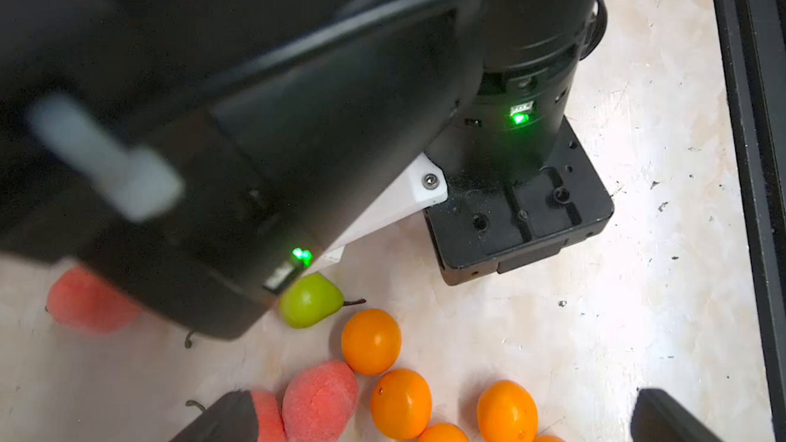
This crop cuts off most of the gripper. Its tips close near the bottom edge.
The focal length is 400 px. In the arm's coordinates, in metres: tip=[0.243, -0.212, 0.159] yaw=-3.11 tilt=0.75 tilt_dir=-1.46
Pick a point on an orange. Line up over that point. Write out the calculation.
Orange: at (400, 400)
Spot straight below the gripper: (454, 351)
Error right in the image ≈ -0.028 m
Error up in the image ≈ -0.020 m
Image right, in the arm's axes = (cos(yaw), sin(yaw)) = (cos(-3.11), sin(-3.11)) = (-1.000, -0.032)
Image up, in the arm's axes = (-sin(yaw), cos(yaw)) = (0.032, -1.000)
Move = error right · image right + error up · image up = -0.028 · (-1.000, -0.032) + (-0.020) · (0.032, -1.000) = (0.027, 0.021) m
Target = tip + move = (0.243, -0.212) + (0.027, 0.021) = (0.270, -0.191) m
Length of the move = √(0.027² + 0.021²) = 0.034 m
Lined up before moving (within 0.02 m)? 0.034 ≥ 0.02, so no
